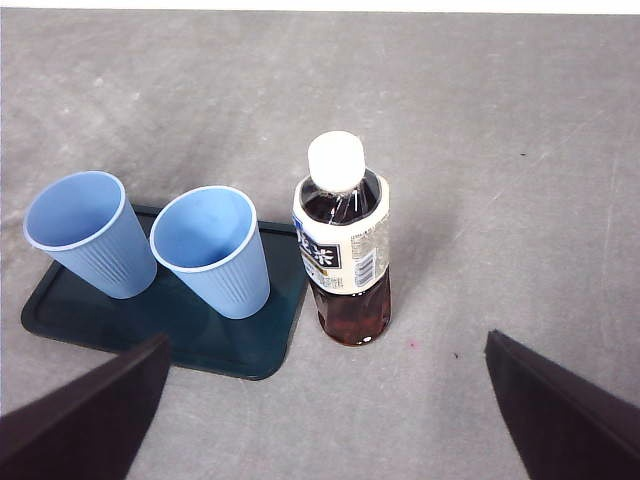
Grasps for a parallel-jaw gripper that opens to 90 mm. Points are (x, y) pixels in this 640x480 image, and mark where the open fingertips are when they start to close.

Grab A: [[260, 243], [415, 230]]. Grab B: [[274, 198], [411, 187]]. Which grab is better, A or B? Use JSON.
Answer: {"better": "B", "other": "slips"}

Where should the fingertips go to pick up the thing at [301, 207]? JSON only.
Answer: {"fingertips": [[279, 176], [400, 214]]}

